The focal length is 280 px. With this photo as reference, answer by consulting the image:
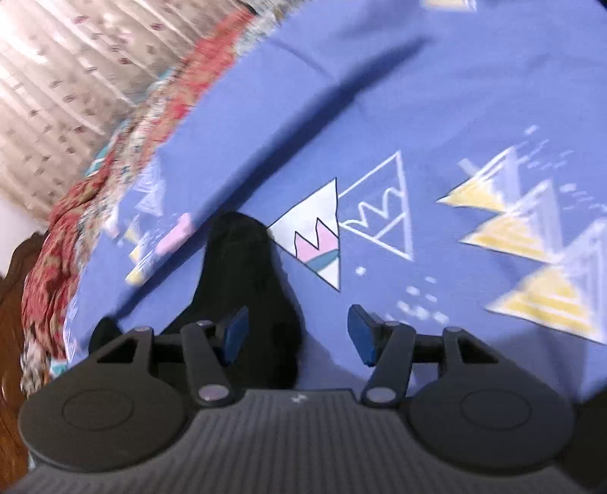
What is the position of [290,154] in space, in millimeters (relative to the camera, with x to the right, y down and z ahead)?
(-12, -96, 278)

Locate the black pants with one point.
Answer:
(246,274)

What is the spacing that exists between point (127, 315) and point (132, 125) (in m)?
0.62

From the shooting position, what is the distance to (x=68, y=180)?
0.92 metres

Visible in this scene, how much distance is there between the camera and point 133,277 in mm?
364

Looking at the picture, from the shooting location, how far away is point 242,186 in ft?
0.96

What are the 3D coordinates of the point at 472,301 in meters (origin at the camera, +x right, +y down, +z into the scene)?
(0.093, 0.029, 0.133)

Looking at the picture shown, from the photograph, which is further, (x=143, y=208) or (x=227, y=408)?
(x=143, y=208)

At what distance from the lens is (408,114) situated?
21.5 cm

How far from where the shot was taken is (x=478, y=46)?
18.1cm

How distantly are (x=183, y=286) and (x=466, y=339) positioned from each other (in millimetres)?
325

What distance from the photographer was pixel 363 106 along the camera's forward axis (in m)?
0.24

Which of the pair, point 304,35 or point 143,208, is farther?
point 143,208

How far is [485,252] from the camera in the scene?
0.14 metres

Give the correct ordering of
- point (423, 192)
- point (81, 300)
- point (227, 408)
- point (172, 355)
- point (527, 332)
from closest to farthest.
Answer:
1. point (227, 408)
2. point (172, 355)
3. point (527, 332)
4. point (423, 192)
5. point (81, 300)

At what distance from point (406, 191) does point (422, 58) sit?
6.19 inches

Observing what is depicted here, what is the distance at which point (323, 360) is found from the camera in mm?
179

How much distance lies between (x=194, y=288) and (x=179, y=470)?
303 millimetres
